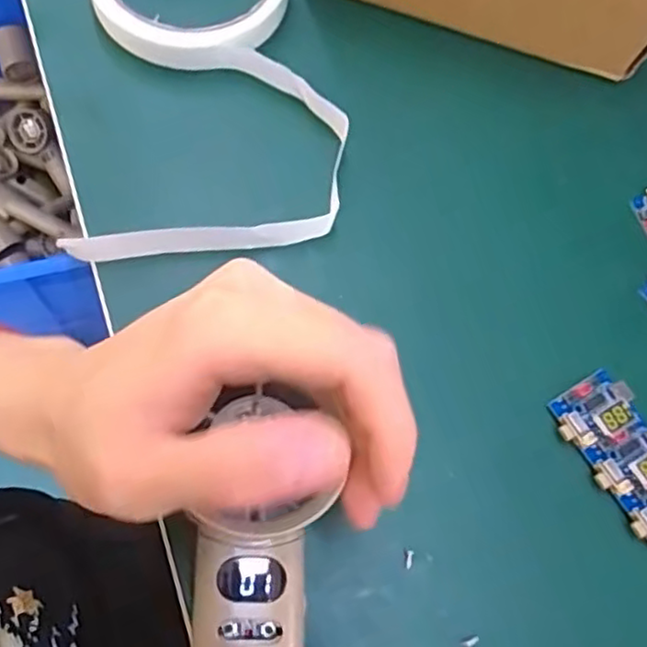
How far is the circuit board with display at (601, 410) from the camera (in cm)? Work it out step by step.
Opposite edges: (559, 435), (631, 389)
True span ≈ 3.3 cm
Span in the image = √((631 - 559)² + (435 - 389)²) = 85 px
Focal length ≈ 670 px
Depth = focal length × true span / span in the image = 670 × 3.3 / 85 = 26.0 cm
